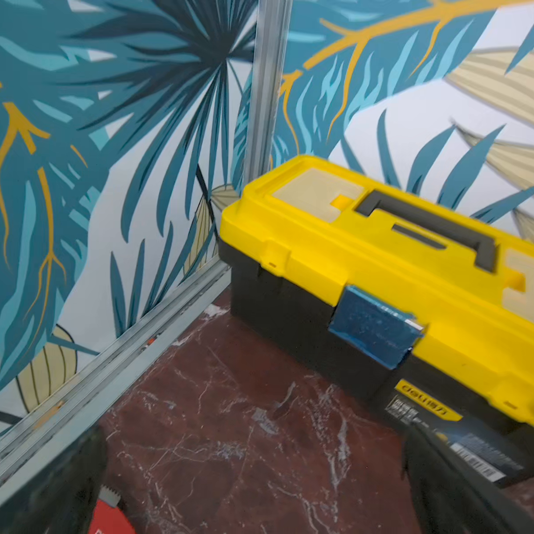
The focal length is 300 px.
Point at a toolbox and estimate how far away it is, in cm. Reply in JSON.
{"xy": [485, 340], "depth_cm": 21.7}
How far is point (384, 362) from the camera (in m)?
0.26
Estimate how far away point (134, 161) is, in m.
0.33
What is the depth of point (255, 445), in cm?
30.2
